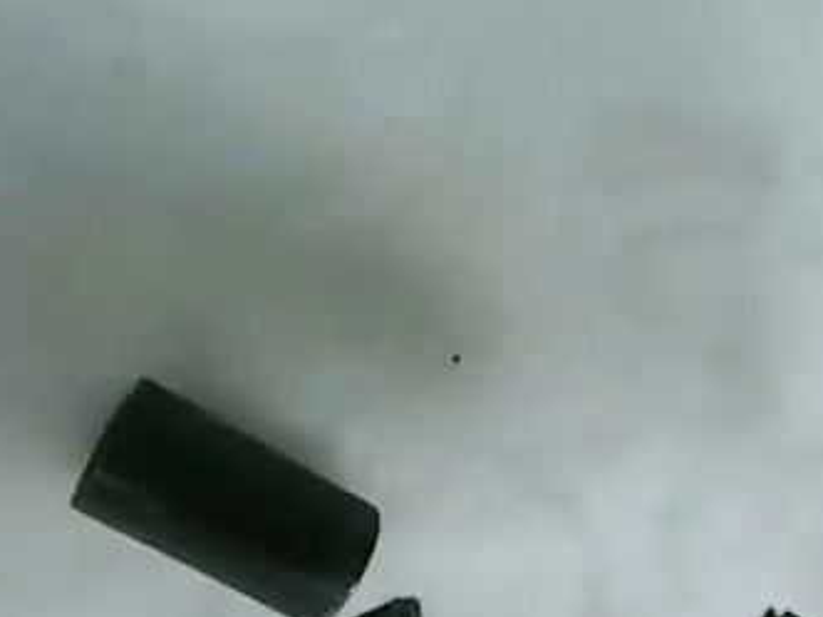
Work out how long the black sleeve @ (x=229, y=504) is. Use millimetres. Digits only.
33
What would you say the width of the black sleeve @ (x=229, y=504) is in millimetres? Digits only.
17
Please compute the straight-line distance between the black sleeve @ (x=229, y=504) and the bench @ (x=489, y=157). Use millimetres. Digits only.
57
